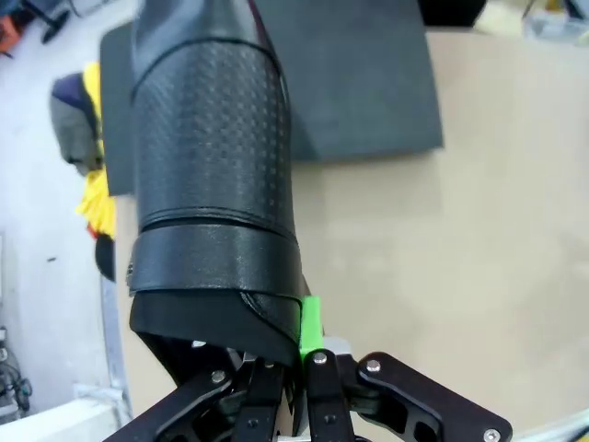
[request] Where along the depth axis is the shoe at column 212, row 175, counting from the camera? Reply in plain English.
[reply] From where the picture was taken, the shoe at column 212, row 175 is about 4.2 in away.
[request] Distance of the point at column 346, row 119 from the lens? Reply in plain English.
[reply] From the look of it, the point at column 346, row 119 is 14.0 in from the camera.
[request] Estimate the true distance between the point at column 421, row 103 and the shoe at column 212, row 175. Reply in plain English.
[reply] The direct distance between the point at column 421, row 103 and the shoe at column 212, row 175 works out to 12.3 in.
